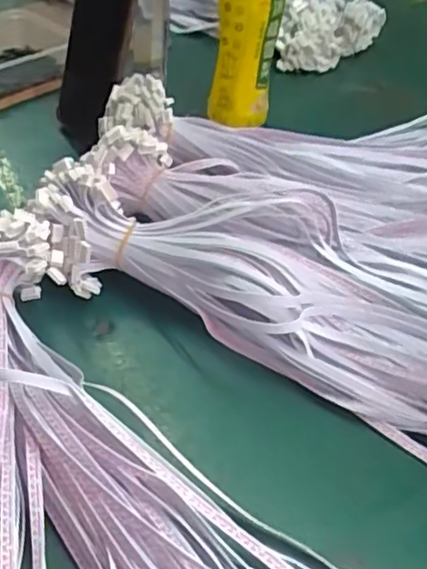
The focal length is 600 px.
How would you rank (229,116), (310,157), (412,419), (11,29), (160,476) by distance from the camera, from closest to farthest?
(160,476)
(412,419)
(310,157)
(229,116)
(11,29)

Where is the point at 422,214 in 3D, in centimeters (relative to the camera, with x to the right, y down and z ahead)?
(17.2, -5.5, 52.1)

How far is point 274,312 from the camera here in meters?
0.396

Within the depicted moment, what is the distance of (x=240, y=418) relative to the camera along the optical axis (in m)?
0.385

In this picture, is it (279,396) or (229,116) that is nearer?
(279,396)

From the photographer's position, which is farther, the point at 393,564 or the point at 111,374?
the point at 111,374

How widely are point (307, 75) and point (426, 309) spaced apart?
451mm

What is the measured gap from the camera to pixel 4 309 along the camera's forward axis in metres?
0.384

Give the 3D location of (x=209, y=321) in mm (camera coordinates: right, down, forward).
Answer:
(-3, 28, 443)

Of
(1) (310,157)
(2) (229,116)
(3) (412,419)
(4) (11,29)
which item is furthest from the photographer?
(4) (11,29)

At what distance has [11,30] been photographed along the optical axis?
0.736m

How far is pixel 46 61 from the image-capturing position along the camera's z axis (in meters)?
0.696

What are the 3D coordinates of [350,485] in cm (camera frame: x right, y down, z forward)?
(8.1, 12.0, 35.1)

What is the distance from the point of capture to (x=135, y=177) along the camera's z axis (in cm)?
51.2

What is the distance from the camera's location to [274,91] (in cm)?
79.3

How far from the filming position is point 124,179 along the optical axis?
514 millimetres

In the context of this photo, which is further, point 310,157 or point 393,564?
point 310,157

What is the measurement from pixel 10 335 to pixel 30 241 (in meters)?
0.064

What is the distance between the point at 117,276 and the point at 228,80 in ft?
0.911

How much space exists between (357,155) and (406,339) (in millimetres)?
235

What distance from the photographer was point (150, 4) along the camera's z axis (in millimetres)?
657

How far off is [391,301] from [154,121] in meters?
0.259

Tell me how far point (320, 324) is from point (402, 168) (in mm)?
242
